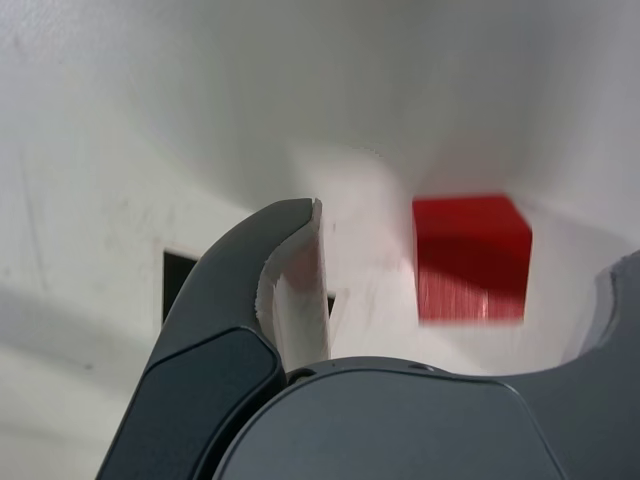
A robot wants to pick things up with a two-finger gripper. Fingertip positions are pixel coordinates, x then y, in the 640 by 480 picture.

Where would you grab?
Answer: [[387, 249], [535, 244]]

